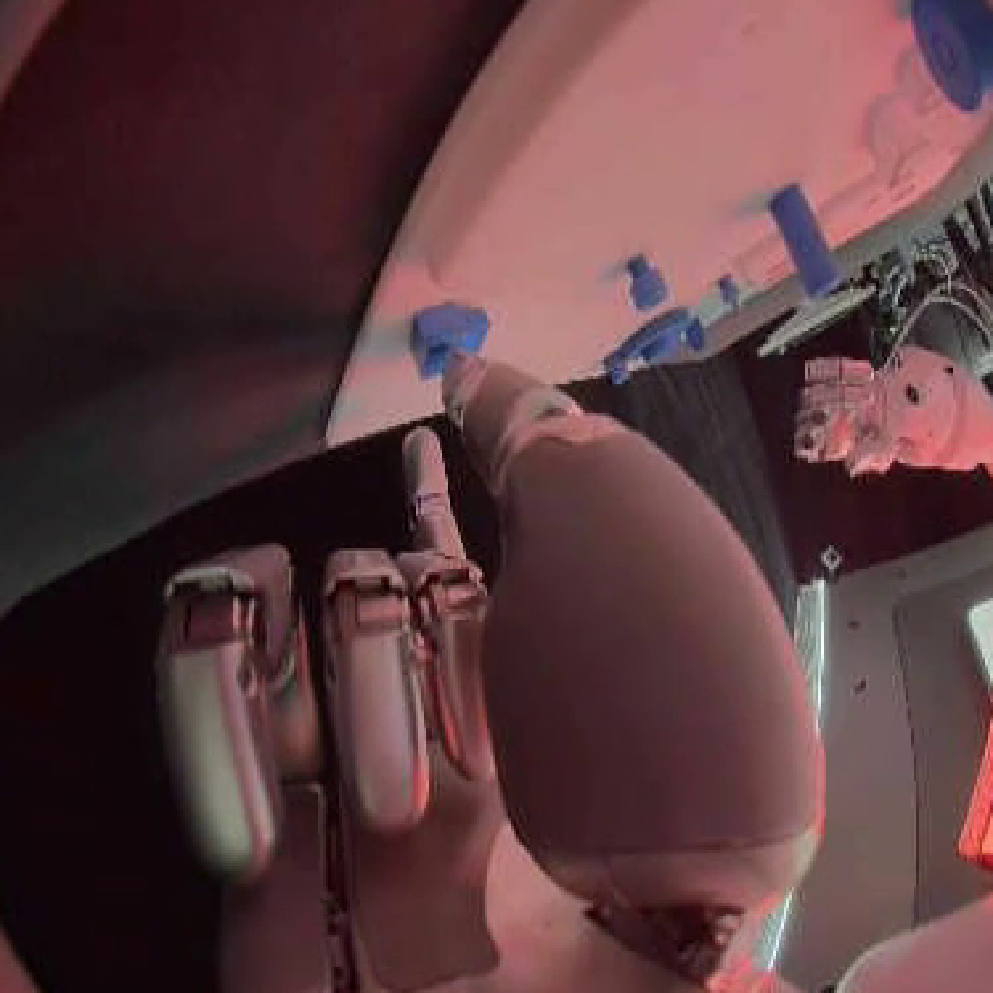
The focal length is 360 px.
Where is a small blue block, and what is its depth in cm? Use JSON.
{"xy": [448, 329], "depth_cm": 11.0}
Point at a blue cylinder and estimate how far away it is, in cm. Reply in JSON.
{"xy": [814, 258], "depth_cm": 9.6}
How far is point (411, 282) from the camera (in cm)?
9.3
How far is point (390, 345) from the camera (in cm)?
11.9
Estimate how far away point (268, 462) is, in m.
0.151
